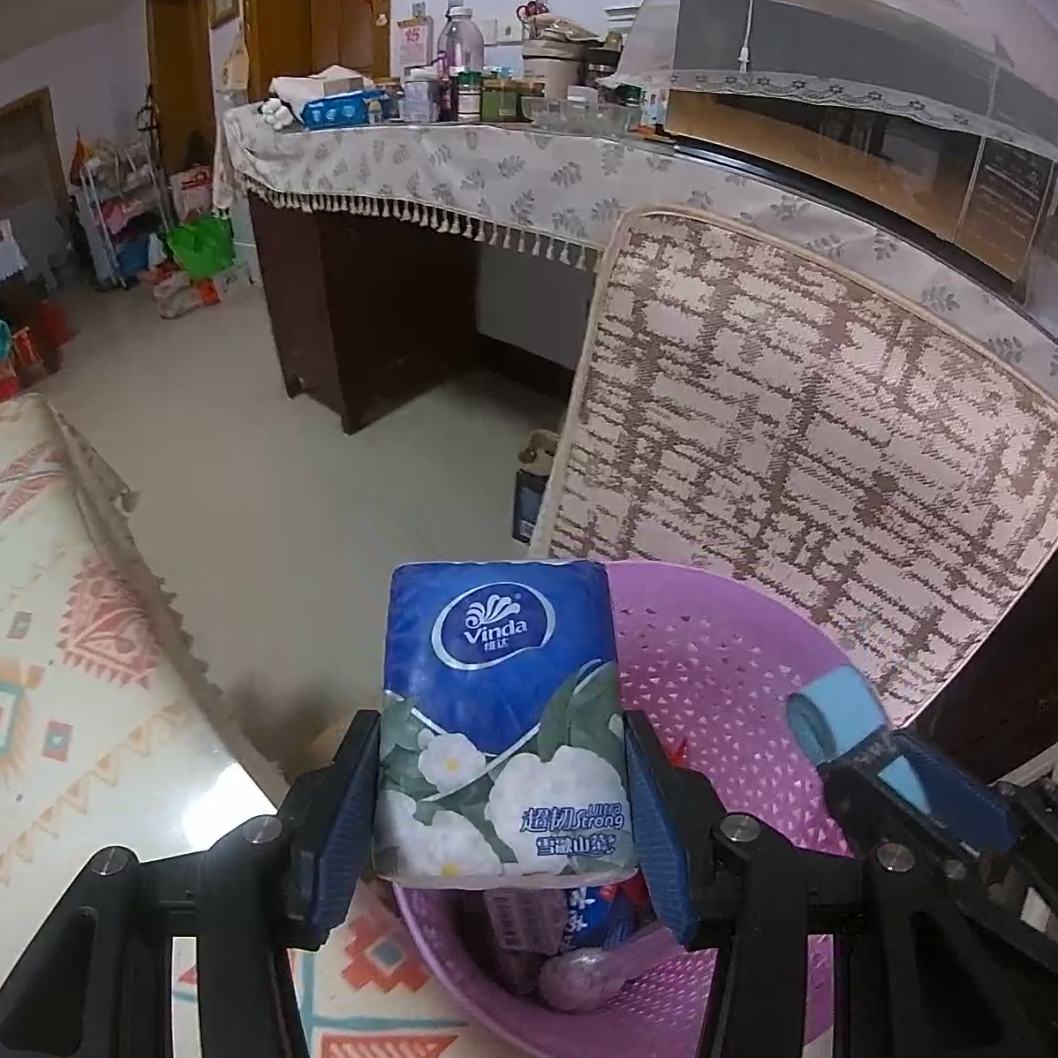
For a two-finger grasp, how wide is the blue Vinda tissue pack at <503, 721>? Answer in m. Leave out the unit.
0.049
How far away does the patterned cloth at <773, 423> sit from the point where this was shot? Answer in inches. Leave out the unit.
13.6
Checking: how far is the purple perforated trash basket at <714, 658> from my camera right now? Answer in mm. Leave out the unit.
262
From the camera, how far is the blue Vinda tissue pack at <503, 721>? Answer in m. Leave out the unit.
0.106
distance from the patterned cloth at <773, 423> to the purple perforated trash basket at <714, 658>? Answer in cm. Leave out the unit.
19.4
